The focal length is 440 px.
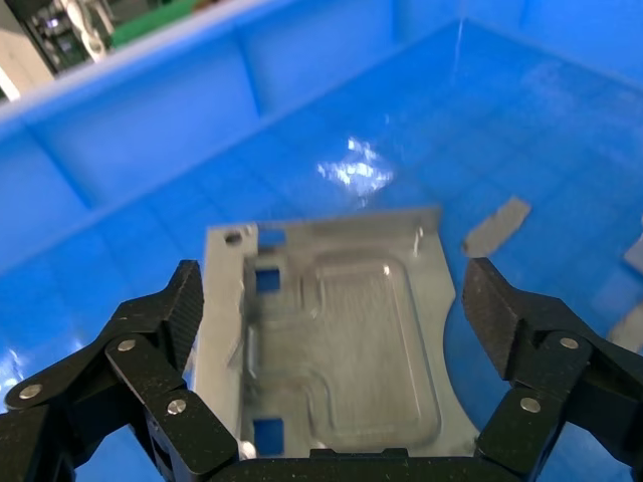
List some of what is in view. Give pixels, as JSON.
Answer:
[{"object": "blue bin", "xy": [357, 166]}, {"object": "metal plate", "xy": [331, 335]}]

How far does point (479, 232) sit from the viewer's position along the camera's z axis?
31.8cm

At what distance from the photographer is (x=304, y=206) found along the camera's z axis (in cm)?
35.0

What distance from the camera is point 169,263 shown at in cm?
32.8

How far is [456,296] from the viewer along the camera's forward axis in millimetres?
286
